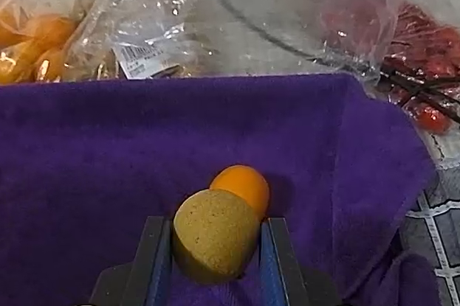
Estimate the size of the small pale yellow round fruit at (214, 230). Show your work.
True span: about 2.5 cm
Opposite edges: (191, 278), (233, 194)
Span in the image = sqrt((233 - 191)^2 + (278 - 194)^2) = 94 px
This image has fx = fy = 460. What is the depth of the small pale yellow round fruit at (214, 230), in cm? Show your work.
Distance = focal length * true span / span in the image = 460 * 2.5 / 94 = 12.2 cm
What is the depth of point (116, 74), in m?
0.307
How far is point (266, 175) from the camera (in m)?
0.265
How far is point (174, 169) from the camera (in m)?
0.269
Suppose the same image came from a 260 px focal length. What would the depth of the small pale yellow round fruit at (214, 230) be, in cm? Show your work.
Distance = focal length * true span / span in the image = 260 * 2.5 / 94 = 6.9 cm
